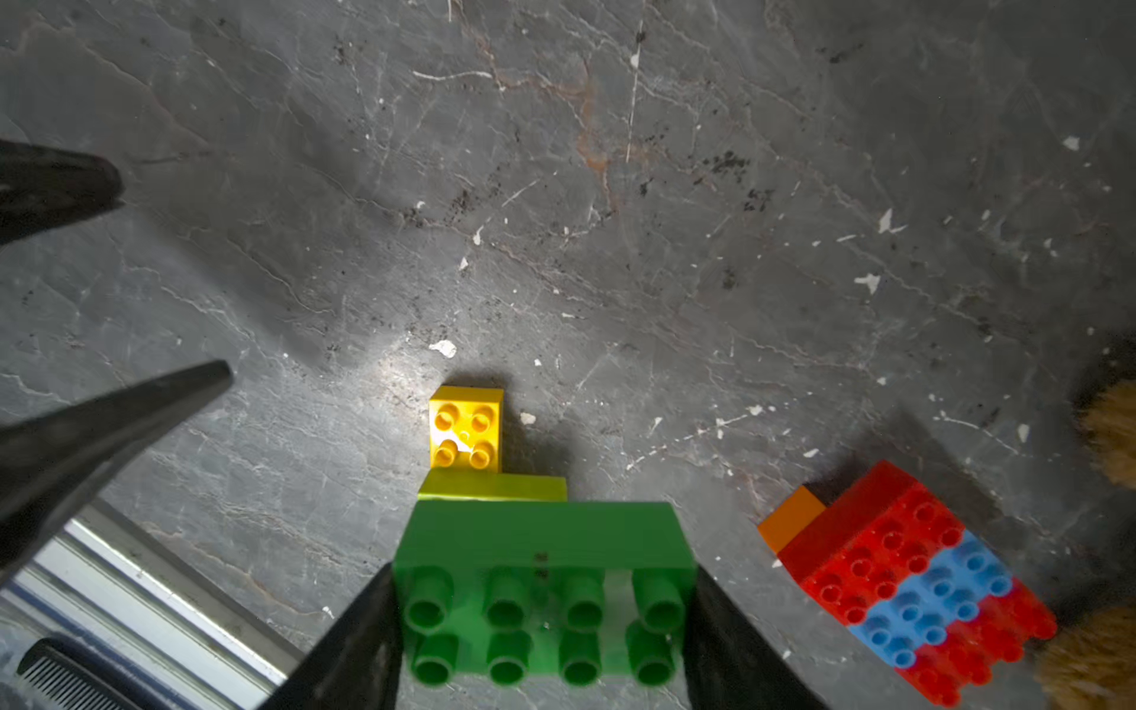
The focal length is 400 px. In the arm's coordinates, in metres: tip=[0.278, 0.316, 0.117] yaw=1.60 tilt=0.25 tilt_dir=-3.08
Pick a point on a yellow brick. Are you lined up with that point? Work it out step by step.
Yellow brick: pixel (465, 427)
Spot straight below the gripper: (551, 583)
Error right in the picture ≈ -0.040 m
Error up in the picture ≈ 0.001 m
Picture right, in the arm's axes = (cos(yaw), sin(yaw)) = (cos(1.60), sin(1.60)) = (-0.029, 1.000)
Picture up, in the arm's axes = (-sin(yaw), cos(yaw)) = (-1.000, -0.029)
Move = error right × picture right + error up × picture up = -0.040 × (-0.029, 1.000) + 0.001 × (-1.000, -0.029) = (0.000, -0.040) m
New position = tip + move = (0.278, 0.316) + (0.000, -0.040) = (0.278, 0.276) m
Distance to move = √(0.000² + (-0.040)²) = 0.040 m
Lined up (within 0.02 m)? 0.040 ≥ 0.02, so no
